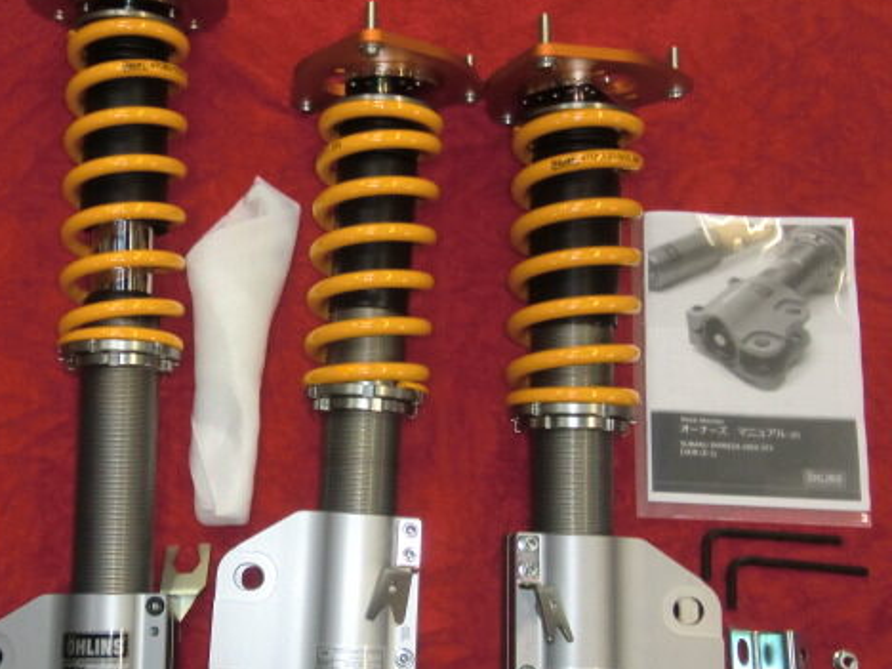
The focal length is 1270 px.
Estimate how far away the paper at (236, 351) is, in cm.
90.6
